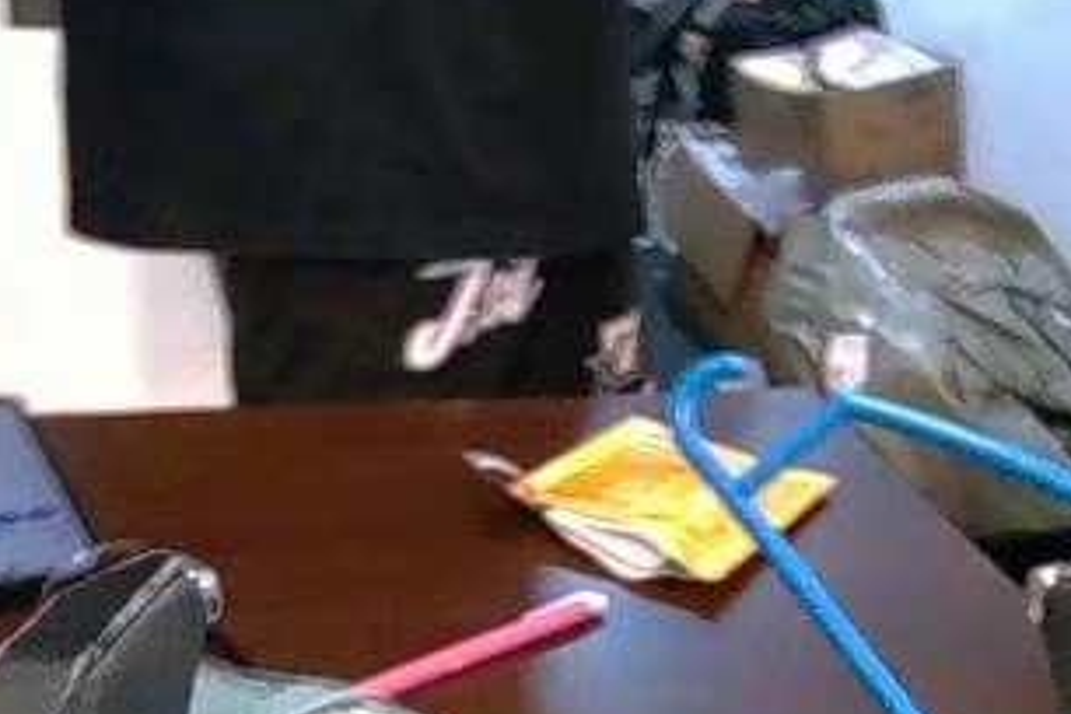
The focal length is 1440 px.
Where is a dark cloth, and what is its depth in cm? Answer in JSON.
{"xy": [467, 323], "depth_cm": 86.9}
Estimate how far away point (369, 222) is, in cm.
84.4
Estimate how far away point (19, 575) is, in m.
0.564
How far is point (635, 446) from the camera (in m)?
0.740
